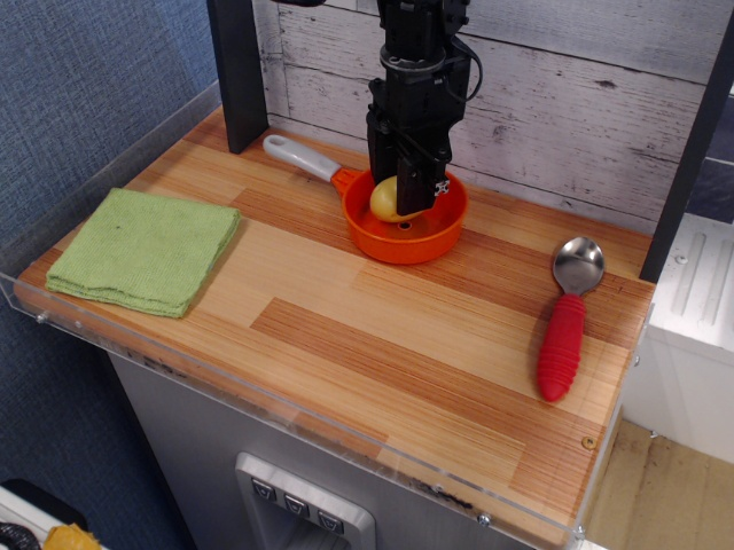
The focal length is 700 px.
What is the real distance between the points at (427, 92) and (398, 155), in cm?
7.8
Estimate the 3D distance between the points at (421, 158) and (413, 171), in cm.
0.9
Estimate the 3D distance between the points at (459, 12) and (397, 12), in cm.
3.9
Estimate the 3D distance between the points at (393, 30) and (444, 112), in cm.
6.6
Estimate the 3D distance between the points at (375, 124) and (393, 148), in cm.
2.5
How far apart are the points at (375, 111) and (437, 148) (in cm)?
7.5
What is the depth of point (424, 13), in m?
0.392
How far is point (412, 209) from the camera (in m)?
0.481
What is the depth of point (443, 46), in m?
0.434
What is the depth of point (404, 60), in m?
0.416
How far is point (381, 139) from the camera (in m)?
0.486
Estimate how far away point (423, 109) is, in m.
0.440
